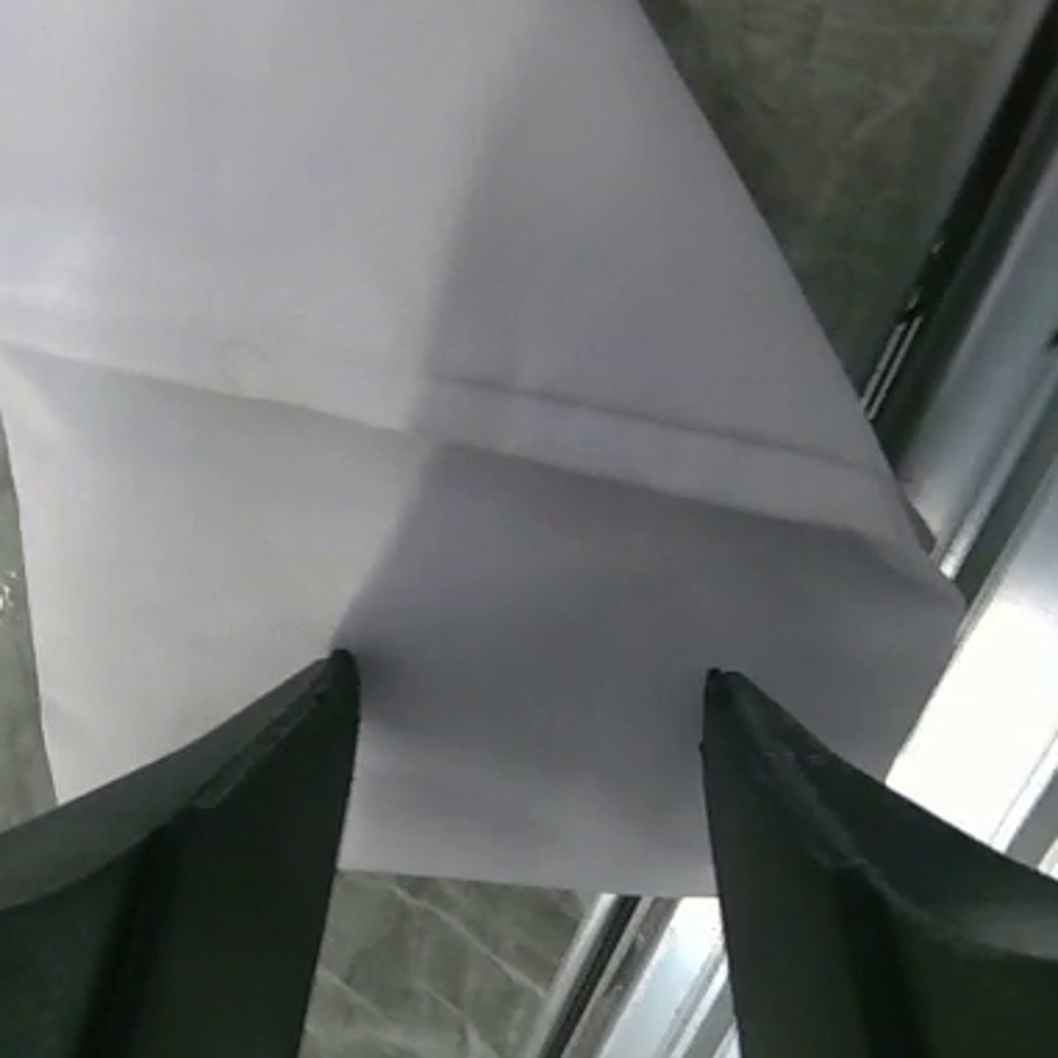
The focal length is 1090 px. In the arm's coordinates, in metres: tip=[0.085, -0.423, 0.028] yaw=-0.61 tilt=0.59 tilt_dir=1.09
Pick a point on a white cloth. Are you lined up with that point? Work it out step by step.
White cloth: pixel (356, 162)
Spot straight below the gripper: (529, 684)
Gap right in the image ≈ -0.020 m
Gap up in the image ≈ 0.068 m
Image right, in the arm's axes = (cos(yaw), sin(yaw)) = (cos(-0.61), sin(-0.61)) = (0.820, -0.573)
Image up, in the arm's axes = (-sin(yaw), cos(yaw)) = (0.573, 0.820)
Move = gap right × image right + gap up × image up = -0.020 × (0.820, -0.573) + 0.068 × (0.573, 0.820) = (0.023, 0.067) m
New position = tip + move = (0.085, -0.423) + (0.023, 0.067) = (0.108, -0.356) m
Distance to move = √(0.023² + 0.067²) = 0.071 m
Lined up (within 0.02 m)? 0.071 ≥ 0.02, so no
